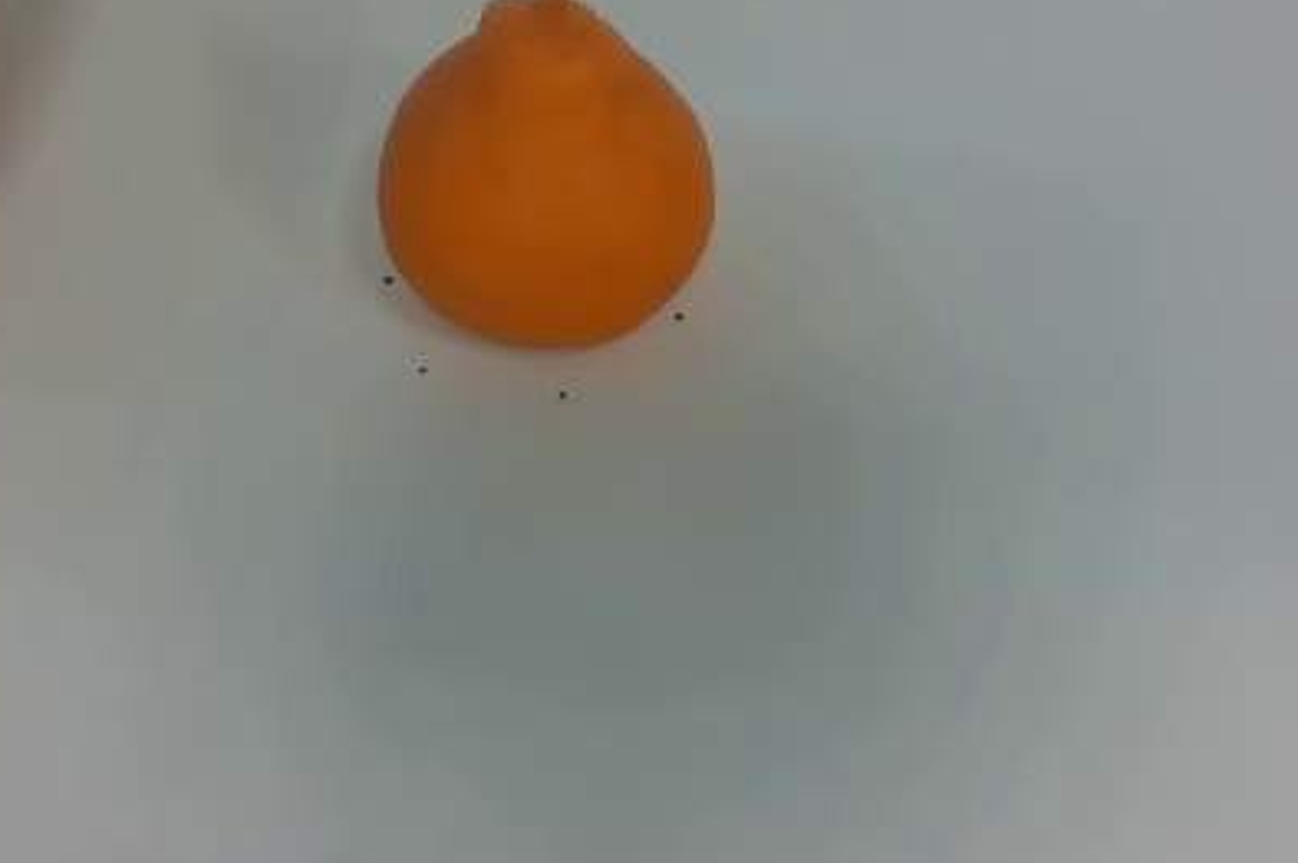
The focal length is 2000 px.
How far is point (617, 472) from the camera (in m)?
0.476
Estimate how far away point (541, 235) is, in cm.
46.8
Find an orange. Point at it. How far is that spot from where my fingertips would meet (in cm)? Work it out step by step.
Where the fingertips would meet: at (582, 854), depth ≈ 12.0 cm
Orange: at (551, 176), depth ≈ 46.4 cm
Forward = object depth - fingertip depth = 46.4 - 12.0 = 34.4 cm
Right of the fingertips ≈ 0.0 cm
Down from the fingertips ≈ -7.1 cm
Total distance = √(forward² + right² + down²) = √(34.4² + 0.0² + (-7.1)²) = 35.1 cm
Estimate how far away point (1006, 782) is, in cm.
42.1
